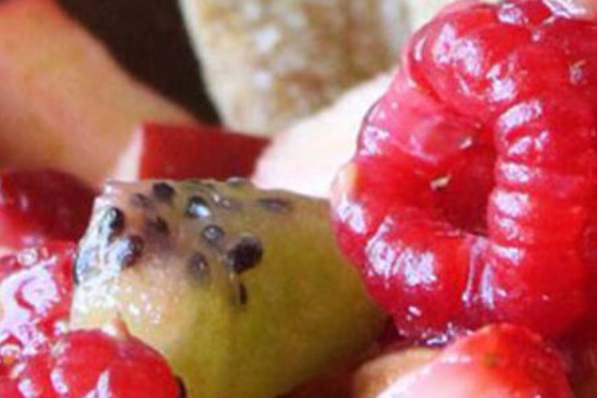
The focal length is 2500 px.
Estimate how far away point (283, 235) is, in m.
0.128
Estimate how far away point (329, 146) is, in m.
0.155
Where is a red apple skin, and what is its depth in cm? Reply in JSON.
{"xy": [189, 153], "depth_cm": 15.8}
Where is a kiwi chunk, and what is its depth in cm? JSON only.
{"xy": [224, 284], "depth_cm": 12.5}
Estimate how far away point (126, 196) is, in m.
0.125
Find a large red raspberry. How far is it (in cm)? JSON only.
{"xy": [560, 168], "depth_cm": 11.6}
